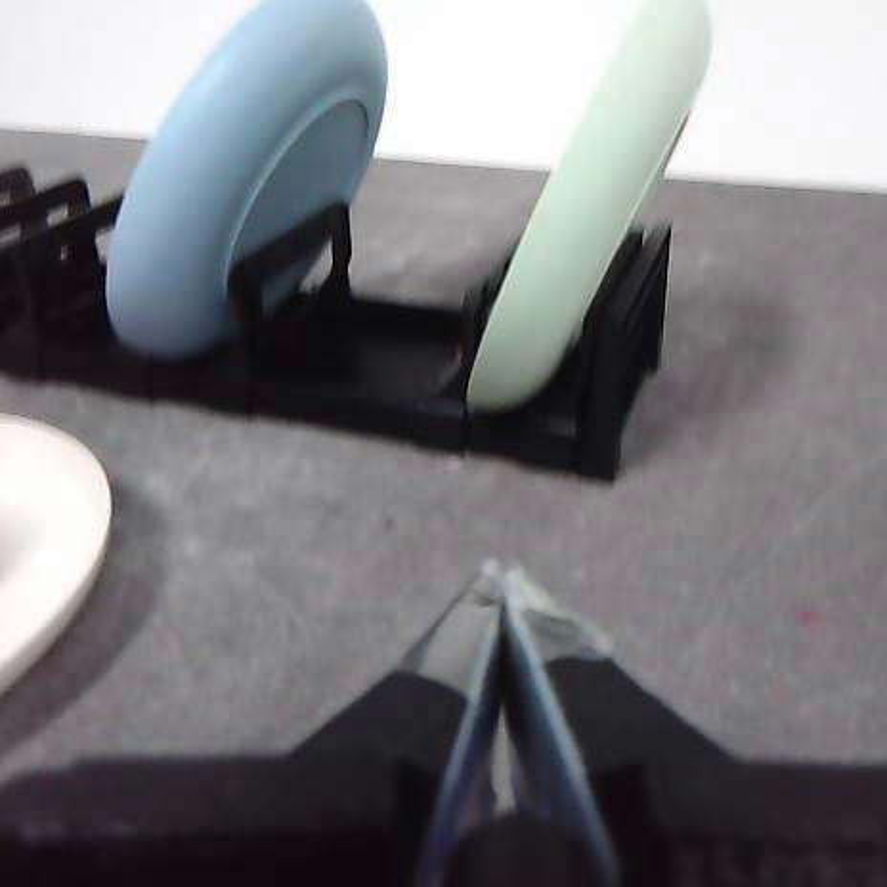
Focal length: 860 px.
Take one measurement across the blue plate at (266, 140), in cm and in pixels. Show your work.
Real size ≈ 18.4 cm
Edges: (120, 339), (368, 9)
Size in pixels = √((368 - 120)² + (339 - 9)²) = 413 px
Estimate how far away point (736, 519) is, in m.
0.349
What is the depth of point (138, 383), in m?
0.429
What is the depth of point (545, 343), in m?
0.317
